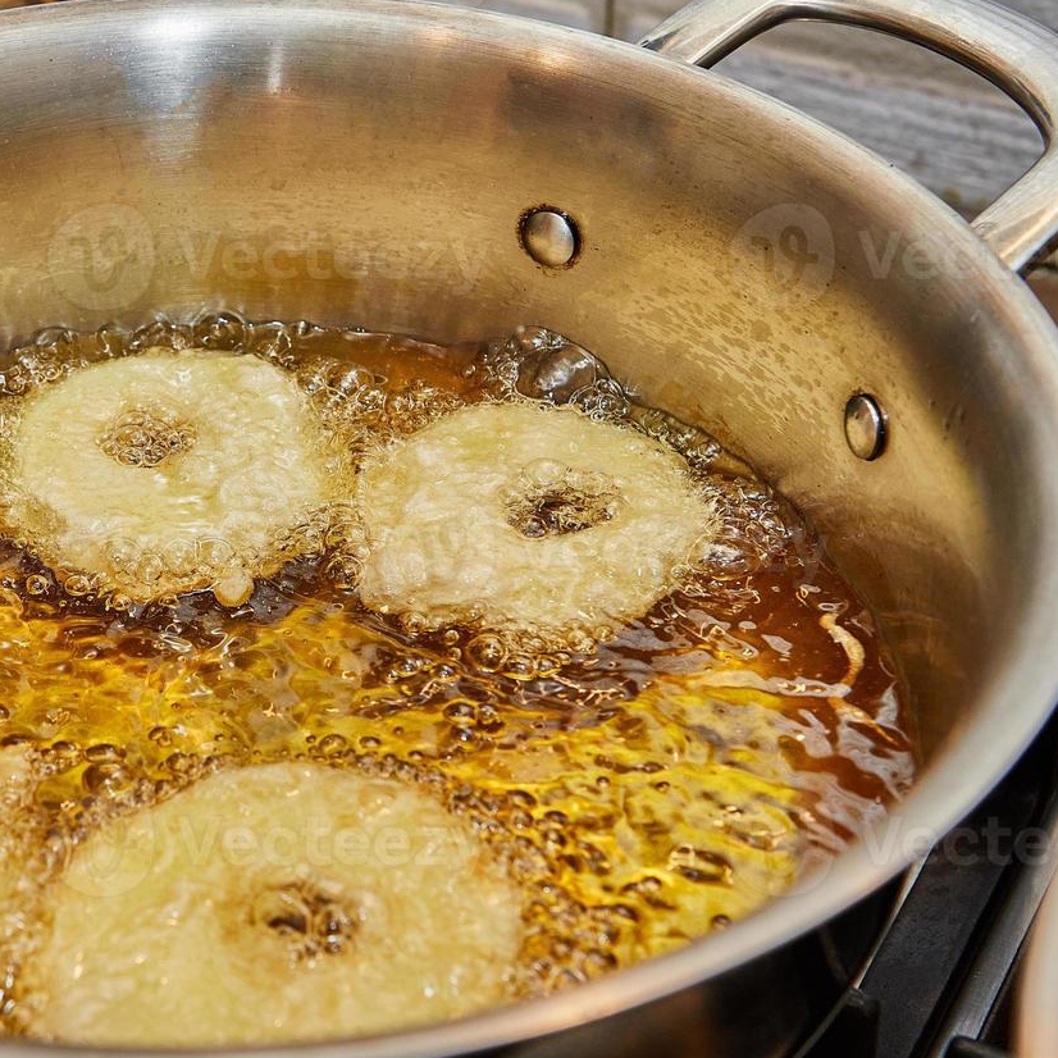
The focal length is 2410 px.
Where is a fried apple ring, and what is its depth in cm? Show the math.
Pixel: (274, 913)
Edges: (45, 944), (512, 888)
Span in pixels = sqrt((512 - 45)^2 + (944 - 888)^2) = 470 px
True span ≈ 7.6 cm
Depth = focal length * true span / span in pixels = 2410 * 7.6 / 470 = 39.0 cm
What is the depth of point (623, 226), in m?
0.492
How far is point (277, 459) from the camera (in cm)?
49.3
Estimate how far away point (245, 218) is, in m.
0.521
